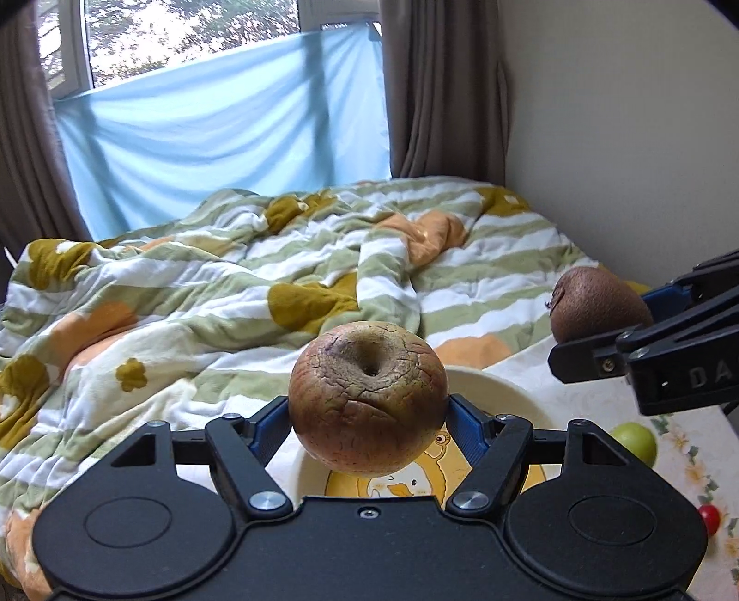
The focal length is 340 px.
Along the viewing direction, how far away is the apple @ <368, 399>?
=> 4.3 inches
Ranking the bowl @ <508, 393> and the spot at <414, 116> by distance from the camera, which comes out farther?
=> the spot at <414, 116>
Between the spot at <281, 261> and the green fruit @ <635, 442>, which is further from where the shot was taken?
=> the spot at <281, 261>
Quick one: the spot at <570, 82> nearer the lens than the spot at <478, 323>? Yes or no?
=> no
